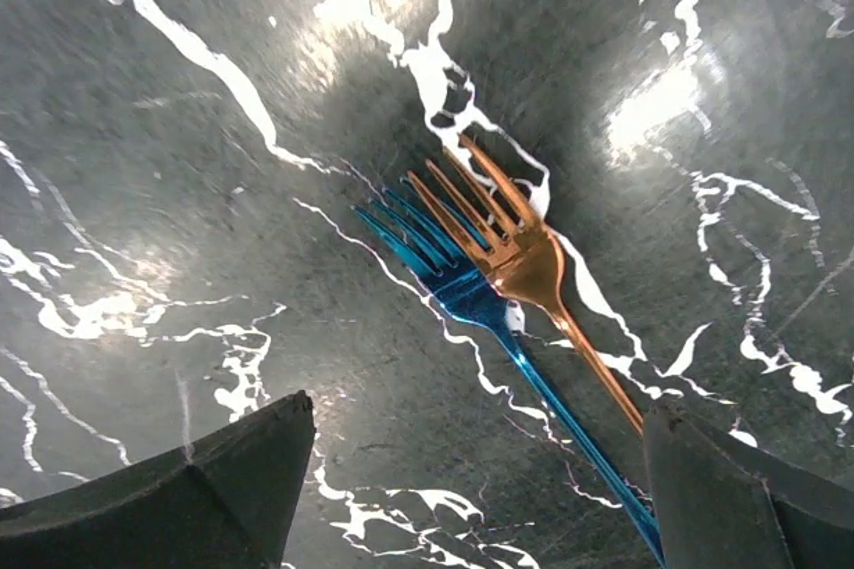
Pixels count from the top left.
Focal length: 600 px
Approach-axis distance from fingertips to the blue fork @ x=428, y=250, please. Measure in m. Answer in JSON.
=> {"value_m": 0.051}
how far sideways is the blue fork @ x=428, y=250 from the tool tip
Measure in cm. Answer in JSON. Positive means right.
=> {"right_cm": -1.4}
